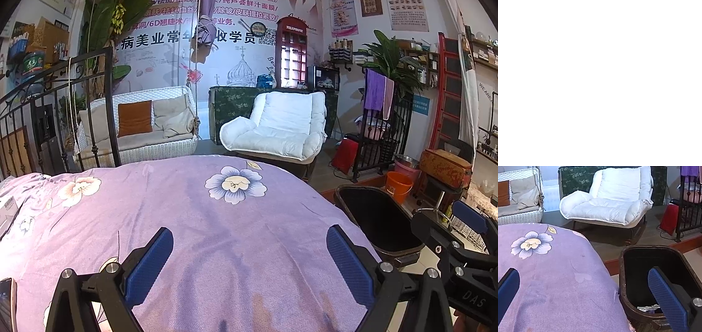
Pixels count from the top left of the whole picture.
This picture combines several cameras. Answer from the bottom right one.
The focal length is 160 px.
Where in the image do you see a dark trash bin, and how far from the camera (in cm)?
(638, 277), 55.7 cm

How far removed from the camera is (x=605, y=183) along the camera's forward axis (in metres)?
1.884

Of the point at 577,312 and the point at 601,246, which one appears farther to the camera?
the point at 601,246

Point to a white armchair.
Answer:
(607, 199)

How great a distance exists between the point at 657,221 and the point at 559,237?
70.41 inches

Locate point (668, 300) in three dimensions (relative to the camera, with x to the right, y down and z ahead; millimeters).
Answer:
(42, 32, 88)

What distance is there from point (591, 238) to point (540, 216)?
0.544m

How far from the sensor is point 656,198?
2667mm

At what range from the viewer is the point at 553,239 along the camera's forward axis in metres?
0.475

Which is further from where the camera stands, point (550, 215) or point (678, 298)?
point (550, 215)

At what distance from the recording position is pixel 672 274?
49.7 cm

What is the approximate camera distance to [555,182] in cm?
243.4

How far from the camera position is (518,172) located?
160.4 centimetres

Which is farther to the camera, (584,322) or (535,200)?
(535,200)

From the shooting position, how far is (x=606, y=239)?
1.577 meters

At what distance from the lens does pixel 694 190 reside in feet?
4.302

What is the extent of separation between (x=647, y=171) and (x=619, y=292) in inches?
69.52

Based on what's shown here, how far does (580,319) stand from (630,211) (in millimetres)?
1066

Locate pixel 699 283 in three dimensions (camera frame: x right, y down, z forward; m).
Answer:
(0.251, 0.094, 0.340)
